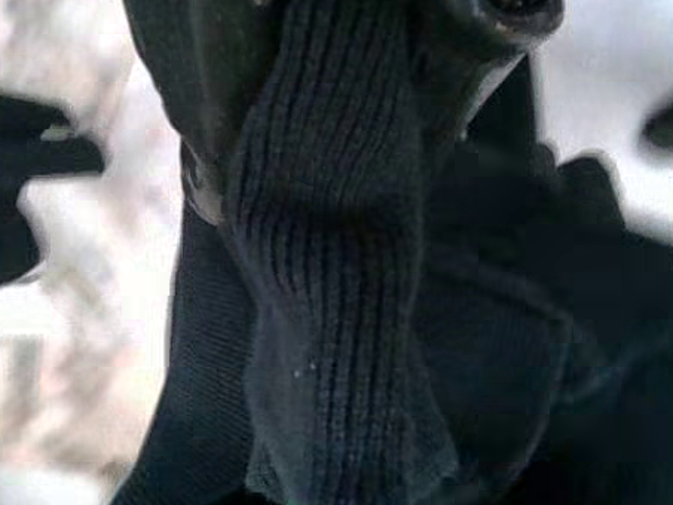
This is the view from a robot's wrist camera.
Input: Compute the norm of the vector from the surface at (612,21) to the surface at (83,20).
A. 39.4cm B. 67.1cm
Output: B.
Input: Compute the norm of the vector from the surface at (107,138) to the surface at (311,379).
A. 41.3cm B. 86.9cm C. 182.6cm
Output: B.
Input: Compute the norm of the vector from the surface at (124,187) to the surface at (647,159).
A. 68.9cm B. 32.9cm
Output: A.
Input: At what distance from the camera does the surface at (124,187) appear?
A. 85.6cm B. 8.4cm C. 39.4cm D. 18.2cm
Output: A.
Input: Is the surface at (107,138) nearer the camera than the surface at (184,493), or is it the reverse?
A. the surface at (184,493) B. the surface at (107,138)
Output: A.
